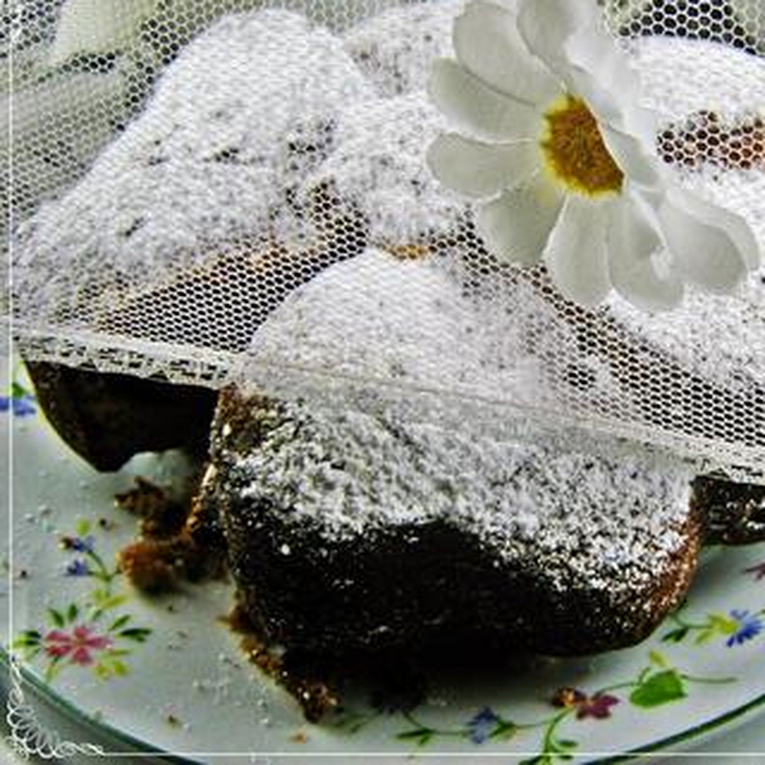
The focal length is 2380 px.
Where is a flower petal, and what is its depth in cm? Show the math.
Location: (639, 259)
Endpoints: (620, 199), (658, 309)
Size in the image = sqrt((658 - 620)**2 + (309 - 199)**2) = 116 px
Real size ~ 1.5 cm
Depth = focal length * real size / size in the image = 2380 * 1.5 / 116 = 30.8 cm
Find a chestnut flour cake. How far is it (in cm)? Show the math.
Location: (429, 491)
Endpoints: (223, 395), (677, 601)
Size in the image = sqrt((677 - 223)**2 + (601 - 395)**2) = 499 px
Real size ~ 7.2 cm
Depth = focal length * real size / size in the image = 2380 * 7.2 / 499 = 34.3 cm
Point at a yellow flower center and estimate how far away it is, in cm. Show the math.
Location: (579, 149)
Endpoints: (555, 106), (603, 192)
Size in the image = sqrt((603 - 555)**2 + (192 - 106)**2) = 98 px
Real size ~ 1.3 cm
Depth = focal length * real size / size in the image = 2380 * 1.3 / 98 = 31.6 cm
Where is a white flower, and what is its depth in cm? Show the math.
Location: (572, 156)
Endpoints: (464, 10), (680, 300)
Size in the image = sqrt((680 - 464)**2 + (300 - 10)**2) = 362 px
Real size ~ 4.7 cm
Depth = focal length * real size / size in the image = 2380 * 4.7 / 362 = 30.9 cm
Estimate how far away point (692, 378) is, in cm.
33.9
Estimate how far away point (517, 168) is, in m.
0.32
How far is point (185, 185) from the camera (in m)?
0.36
